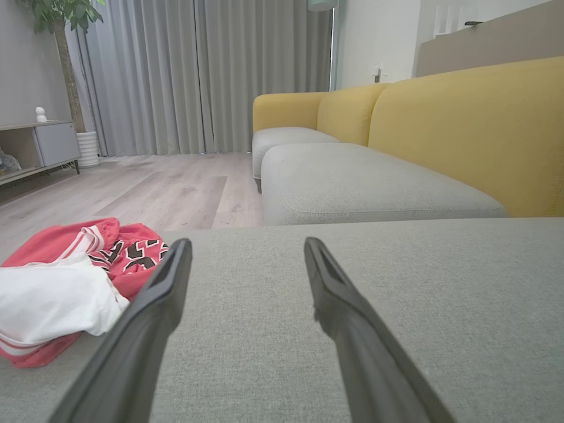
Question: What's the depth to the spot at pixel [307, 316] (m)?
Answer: 0.268 meters

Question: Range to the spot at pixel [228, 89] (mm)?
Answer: 3500 millimeters

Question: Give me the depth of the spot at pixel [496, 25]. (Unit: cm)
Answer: 125.2 centimeters

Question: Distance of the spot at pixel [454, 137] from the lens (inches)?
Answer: 39.8 inches

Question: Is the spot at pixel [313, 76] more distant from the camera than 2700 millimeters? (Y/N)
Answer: Y

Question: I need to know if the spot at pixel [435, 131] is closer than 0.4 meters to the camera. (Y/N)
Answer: N

